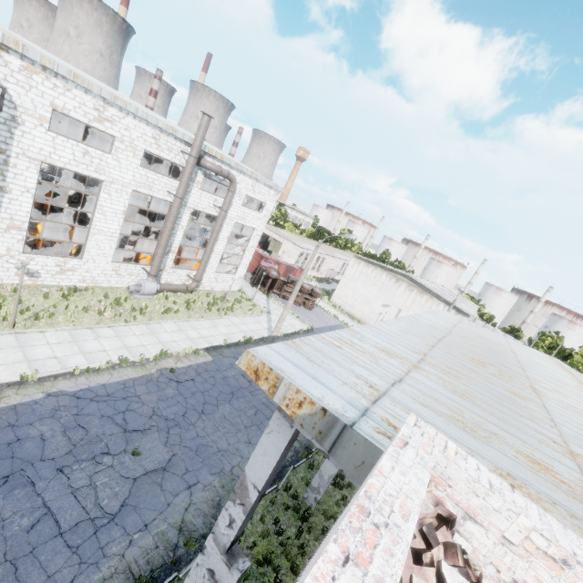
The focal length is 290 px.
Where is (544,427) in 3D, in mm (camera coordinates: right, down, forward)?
(4593, 2475, 5297)

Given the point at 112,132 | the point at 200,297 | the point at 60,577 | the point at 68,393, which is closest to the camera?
the point at 60,577

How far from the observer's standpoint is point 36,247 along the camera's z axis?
63.3 feet

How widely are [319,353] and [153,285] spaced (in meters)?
19.6

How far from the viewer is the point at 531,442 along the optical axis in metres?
4.46

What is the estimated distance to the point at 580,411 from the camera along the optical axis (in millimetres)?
7477

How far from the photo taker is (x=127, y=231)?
31219 mm

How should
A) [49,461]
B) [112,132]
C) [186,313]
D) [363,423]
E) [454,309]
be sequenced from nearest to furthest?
[363,423], [49,461], [112,132], [186,313], [454,309]

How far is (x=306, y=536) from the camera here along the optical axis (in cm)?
1062

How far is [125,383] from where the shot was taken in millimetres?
13250

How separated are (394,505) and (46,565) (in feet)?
33.6

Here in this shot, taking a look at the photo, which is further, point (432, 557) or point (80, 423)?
point (80, 423)

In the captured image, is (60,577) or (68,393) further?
(68,393)

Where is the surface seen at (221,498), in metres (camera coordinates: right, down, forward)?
(-2.51, 7.46, 10.49)

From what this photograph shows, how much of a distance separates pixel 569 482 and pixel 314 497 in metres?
10.2

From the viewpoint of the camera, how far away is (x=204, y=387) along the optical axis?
15.3 meters

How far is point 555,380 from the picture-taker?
1045 centimetres

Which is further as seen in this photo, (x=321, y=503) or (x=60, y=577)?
(x=321, y=503)

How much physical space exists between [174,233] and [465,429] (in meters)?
22.0

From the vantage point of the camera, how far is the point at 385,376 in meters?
4.82

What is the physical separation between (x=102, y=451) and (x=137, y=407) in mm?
2348

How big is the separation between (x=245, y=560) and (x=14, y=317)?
48.3 feet

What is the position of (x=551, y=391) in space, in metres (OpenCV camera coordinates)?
(7.56, 2.90, 8.48)
